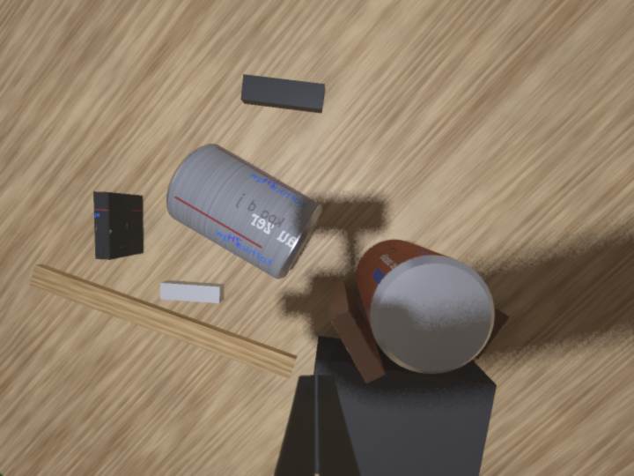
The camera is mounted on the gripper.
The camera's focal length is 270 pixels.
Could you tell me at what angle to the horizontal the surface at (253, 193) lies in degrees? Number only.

31

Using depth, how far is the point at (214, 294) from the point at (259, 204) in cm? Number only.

12

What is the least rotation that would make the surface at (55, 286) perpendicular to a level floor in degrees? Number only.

90

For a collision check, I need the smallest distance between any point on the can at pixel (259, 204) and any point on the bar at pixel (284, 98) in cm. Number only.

5

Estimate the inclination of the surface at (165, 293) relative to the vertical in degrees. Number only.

90

